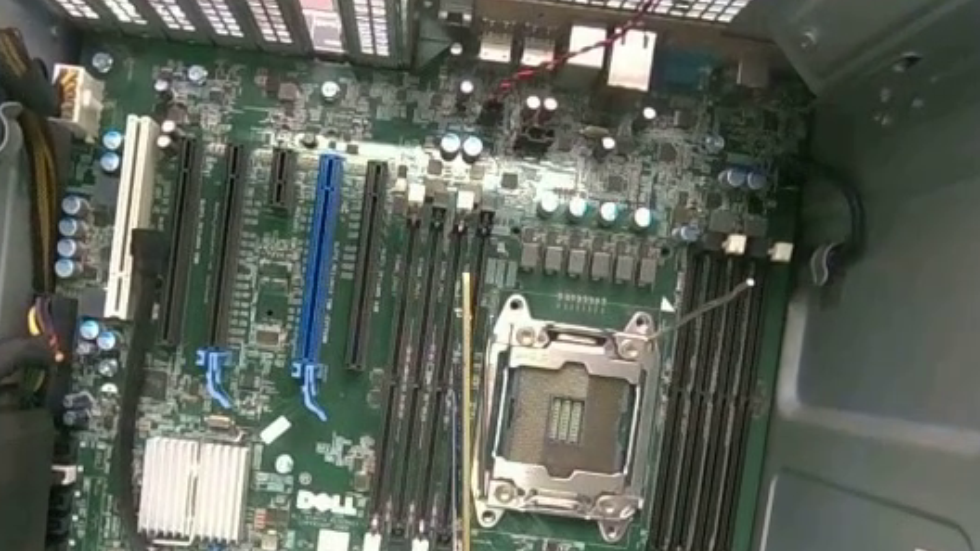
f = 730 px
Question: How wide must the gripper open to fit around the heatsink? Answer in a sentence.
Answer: Edge to edge, the heatsink spans 1.8 inches.

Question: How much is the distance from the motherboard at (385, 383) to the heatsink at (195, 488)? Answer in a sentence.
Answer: A string stretched from the motherboard to the heatsink would measure 3.7 inches.

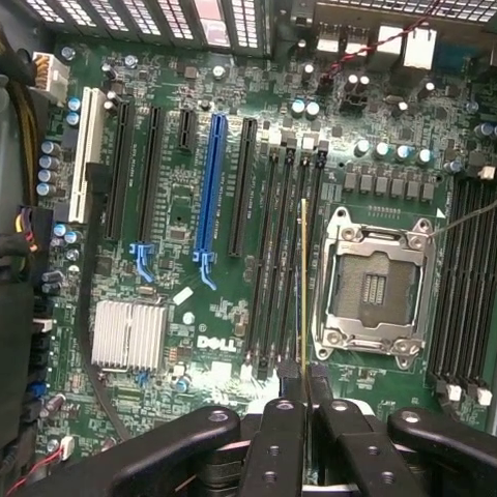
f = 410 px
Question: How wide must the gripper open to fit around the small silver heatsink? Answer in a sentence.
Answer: Edge to edge, the small silver heatsink spans 1.8 inches.

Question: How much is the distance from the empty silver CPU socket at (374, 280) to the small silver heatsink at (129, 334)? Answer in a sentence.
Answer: A string stretched from the empty silver CPU socket to the small silver heatsink would measure 6.5 inches.

